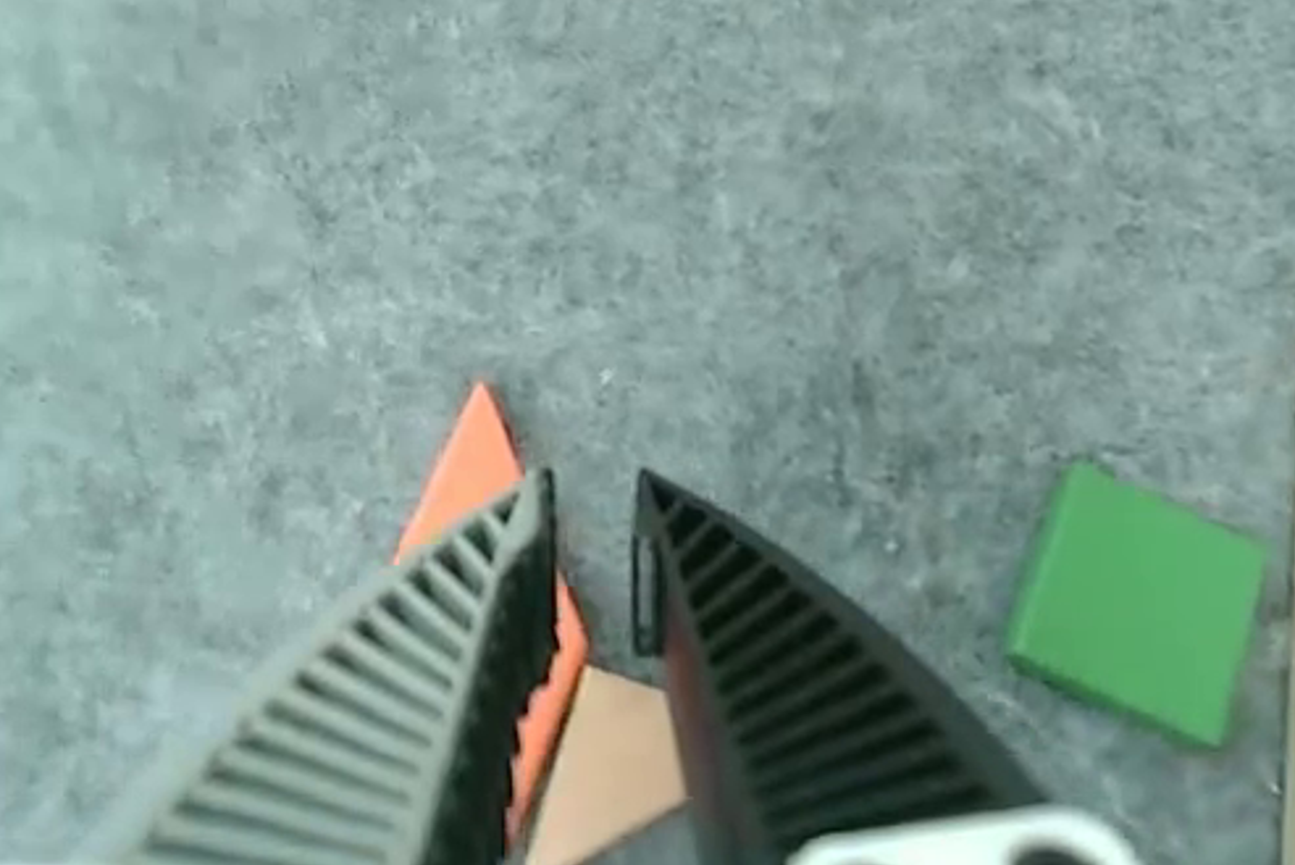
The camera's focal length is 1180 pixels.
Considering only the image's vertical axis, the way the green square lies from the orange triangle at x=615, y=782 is up.
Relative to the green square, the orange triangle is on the left in the image.
